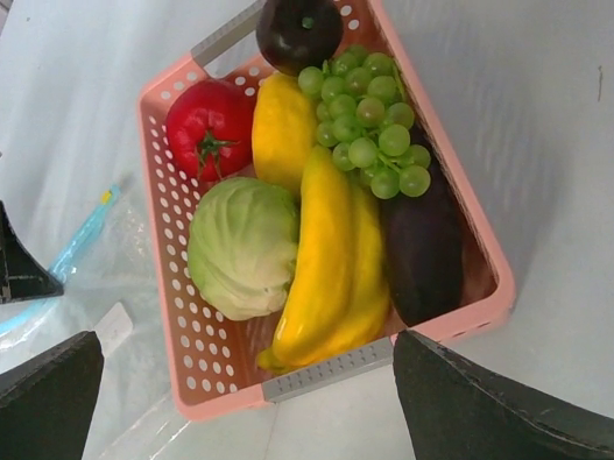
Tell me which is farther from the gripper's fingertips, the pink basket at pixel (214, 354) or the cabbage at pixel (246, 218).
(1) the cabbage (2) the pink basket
(2)
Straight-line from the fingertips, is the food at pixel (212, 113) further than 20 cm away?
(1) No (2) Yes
(2)
